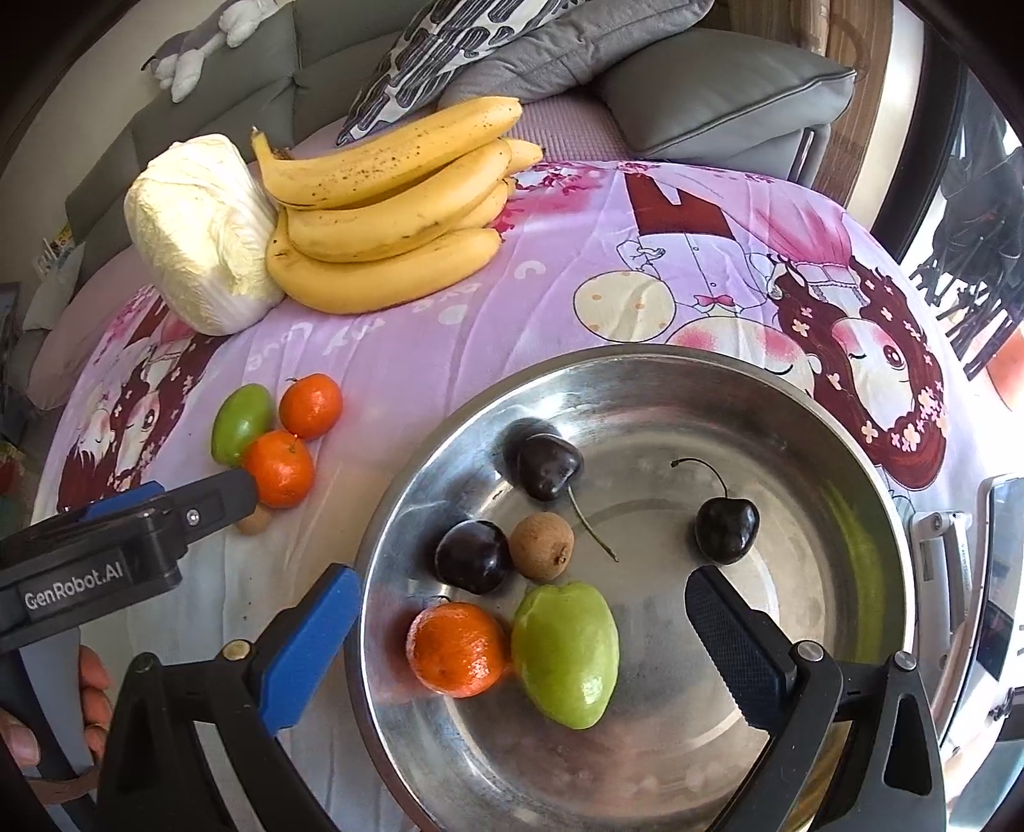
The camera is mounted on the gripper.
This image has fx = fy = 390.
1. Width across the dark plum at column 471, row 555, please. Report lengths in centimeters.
approximately 3.0 centimeters
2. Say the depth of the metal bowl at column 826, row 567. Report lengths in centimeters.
approximately 13.3 centimeters
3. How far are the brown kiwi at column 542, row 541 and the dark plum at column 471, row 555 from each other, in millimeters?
approximately 27 millimeters
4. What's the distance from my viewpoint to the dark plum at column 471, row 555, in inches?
approximately 5.6 inches
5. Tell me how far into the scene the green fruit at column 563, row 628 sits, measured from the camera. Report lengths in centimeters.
approximately 11.5 centimeters
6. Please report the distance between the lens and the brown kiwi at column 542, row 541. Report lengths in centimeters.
approximately 14.2 centimeters
